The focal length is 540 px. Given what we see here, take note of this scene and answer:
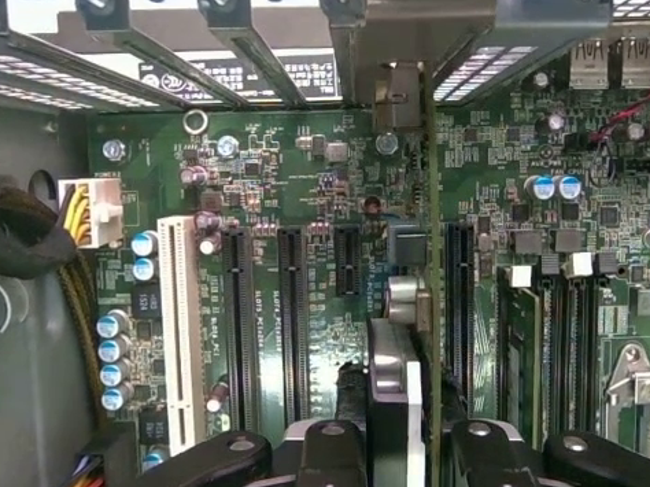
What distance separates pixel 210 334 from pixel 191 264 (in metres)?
0.028

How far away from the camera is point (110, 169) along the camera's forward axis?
202 millimetres

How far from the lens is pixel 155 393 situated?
0.696ft

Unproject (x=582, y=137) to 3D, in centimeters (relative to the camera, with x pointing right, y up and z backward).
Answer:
(9.1, 3.8, -18.4)

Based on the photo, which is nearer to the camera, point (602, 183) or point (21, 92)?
point (21, 92)

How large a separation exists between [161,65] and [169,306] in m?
0.097

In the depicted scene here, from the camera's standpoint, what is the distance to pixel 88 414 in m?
0.214

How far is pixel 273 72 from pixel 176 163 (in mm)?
78

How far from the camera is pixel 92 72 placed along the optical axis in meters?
0.129

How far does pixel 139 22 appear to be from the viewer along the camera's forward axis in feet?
0.307

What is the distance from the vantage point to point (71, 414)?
0.203 m

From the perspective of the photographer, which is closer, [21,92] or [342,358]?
[21,92]

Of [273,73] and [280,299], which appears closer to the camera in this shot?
[273,73]

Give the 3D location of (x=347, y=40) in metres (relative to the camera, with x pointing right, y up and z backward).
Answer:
(0.004, 0.039, -0.101)

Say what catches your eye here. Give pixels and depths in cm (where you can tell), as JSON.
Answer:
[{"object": "gpu", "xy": [390, 388]}, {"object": "board", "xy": [269, 177], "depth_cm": 20.0}, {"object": "metal bracket", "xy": [392, 33], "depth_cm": 9.9}]

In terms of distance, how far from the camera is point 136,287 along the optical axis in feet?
0.669

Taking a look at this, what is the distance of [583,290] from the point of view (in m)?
0.191

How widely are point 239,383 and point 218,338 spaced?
19 millimetres
